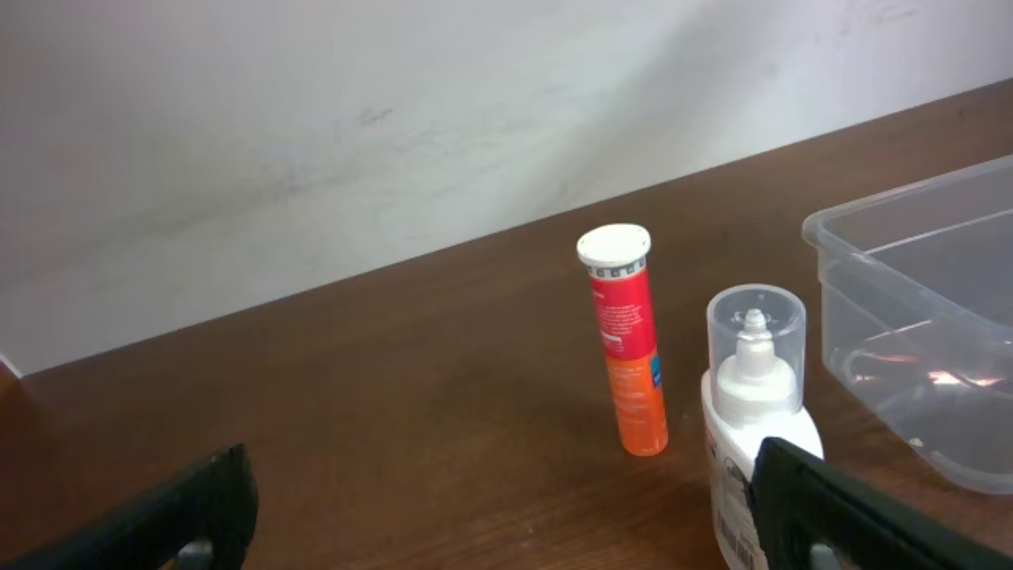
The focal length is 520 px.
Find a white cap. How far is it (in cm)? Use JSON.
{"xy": [613, 244], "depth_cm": 24.1}
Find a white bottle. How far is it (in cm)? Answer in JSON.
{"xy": [754, 410], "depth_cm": 18.0}
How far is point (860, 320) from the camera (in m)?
0.273
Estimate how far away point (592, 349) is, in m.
0.400
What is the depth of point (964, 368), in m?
0.215
